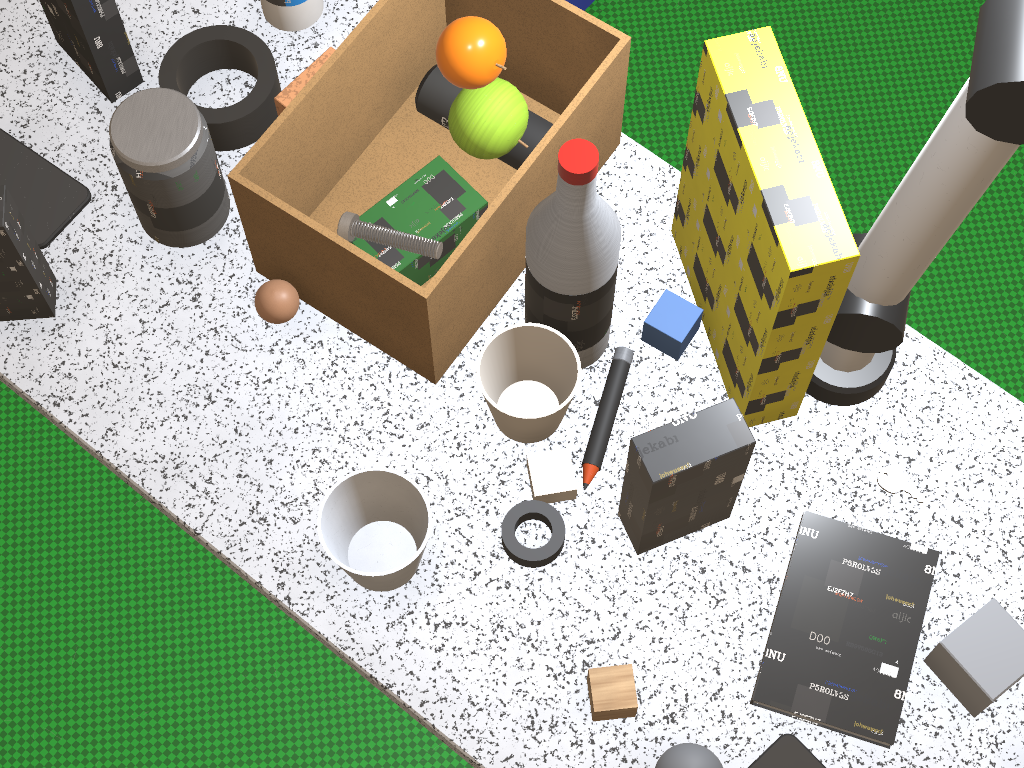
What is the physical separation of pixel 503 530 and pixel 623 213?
1.095ft

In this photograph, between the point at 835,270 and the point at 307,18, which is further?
the point at 307,18

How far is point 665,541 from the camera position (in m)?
1.42

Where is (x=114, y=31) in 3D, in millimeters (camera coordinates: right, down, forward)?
(-361, -320, 1529)

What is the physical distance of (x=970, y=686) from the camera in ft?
4.38

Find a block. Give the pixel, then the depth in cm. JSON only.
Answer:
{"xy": [671, 324], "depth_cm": 146.9}

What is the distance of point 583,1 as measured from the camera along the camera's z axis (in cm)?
273.8

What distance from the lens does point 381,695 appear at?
7.600 ft

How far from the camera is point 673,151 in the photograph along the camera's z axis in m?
2.66

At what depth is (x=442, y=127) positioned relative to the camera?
159.1 centimetres

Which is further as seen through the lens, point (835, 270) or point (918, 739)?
point (918, 739)

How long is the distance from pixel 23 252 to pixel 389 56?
36.5 cm

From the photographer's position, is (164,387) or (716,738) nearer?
(716,738)

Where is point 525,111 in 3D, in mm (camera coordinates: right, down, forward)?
(12, -240, 1484)

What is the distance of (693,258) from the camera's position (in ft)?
4.88

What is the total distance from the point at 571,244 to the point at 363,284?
0.19 metres

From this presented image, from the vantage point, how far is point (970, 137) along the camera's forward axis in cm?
110.8

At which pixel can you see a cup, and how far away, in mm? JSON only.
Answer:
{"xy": [528, 379], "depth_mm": 1484}

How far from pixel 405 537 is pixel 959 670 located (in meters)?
0.46
